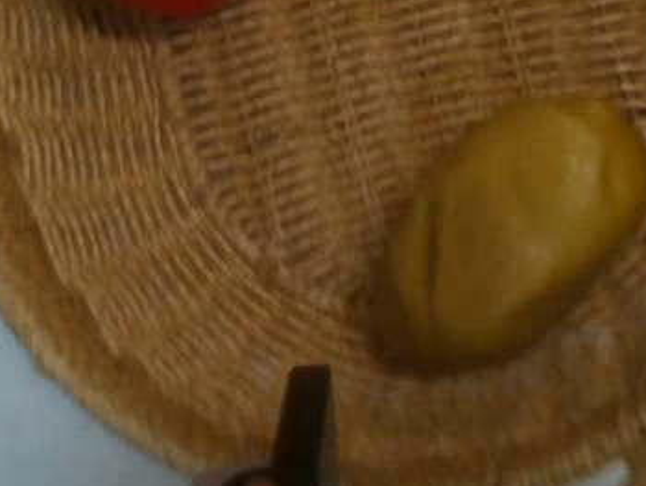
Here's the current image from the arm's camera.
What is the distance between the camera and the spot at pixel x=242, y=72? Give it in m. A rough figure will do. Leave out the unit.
0.36
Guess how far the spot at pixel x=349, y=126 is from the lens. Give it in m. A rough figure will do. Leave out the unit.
0.36
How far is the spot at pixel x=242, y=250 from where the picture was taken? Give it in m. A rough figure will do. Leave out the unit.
0.36
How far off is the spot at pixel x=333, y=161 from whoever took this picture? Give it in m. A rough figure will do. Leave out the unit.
0.36
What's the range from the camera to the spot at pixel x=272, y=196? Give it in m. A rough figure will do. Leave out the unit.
0.36
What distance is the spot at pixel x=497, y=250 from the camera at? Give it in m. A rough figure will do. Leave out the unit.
0.30
